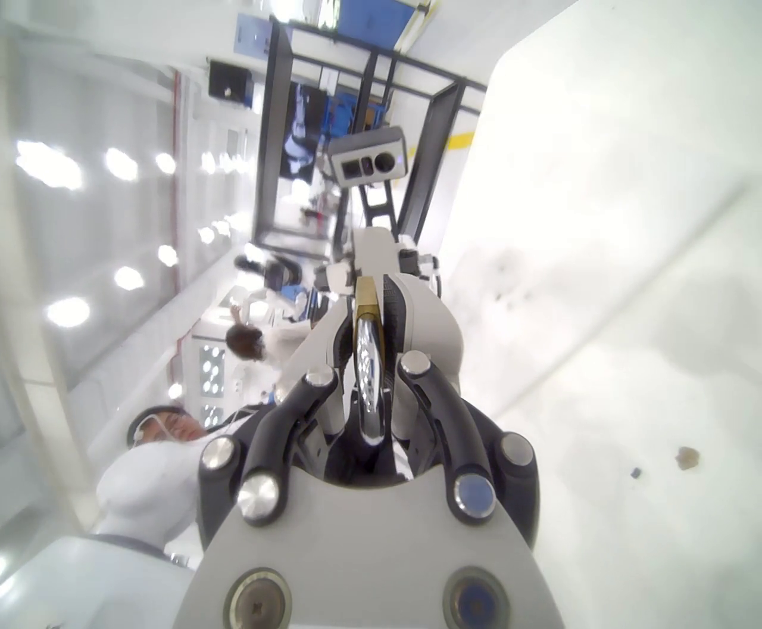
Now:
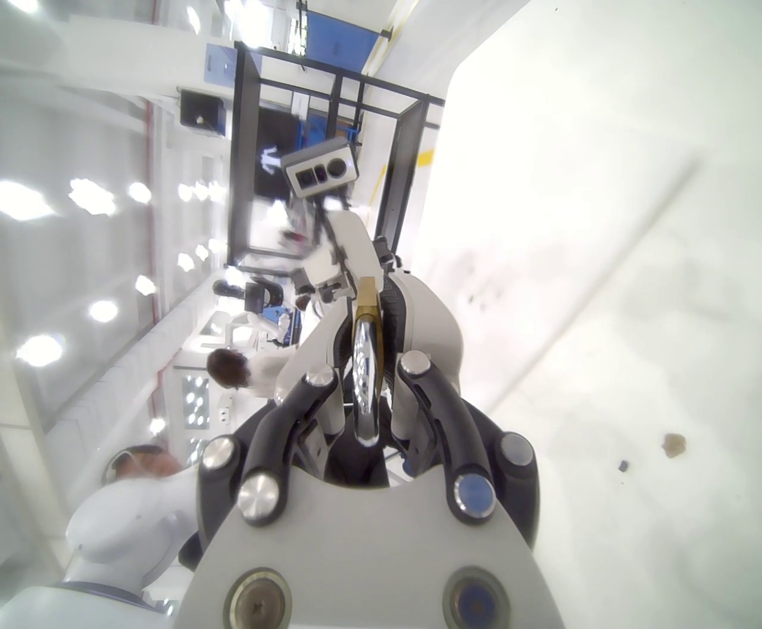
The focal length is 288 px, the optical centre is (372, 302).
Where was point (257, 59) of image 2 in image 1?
[289, 33]
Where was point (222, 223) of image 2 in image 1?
[245, 198]
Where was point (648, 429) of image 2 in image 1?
[665, 441]
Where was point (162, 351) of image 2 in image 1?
[182, 320]
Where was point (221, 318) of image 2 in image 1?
[240, 292]
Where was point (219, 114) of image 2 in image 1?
[247, 87]
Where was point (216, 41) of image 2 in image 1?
[247, 11]
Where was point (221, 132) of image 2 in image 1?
[248, 105]
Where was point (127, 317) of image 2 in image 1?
[150, 285]
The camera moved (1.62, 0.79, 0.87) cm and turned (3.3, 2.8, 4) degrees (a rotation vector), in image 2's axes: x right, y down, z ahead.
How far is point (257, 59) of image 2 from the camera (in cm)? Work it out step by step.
In image 1: (289, 33)
Lens distortion: too large to triangulate
Depth ≈ 105.8 cm
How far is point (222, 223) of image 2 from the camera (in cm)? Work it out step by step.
In image 1: (245, 198)
Lens distortion: small
With the camera's turn undone = (245, 198) rotated by (-3.3, -2.8, -4) degrees = (224, 224)
Disparity in x = 224 − 222 = 2 px, too small to triangulate
Depth ≈ 506.1 cm
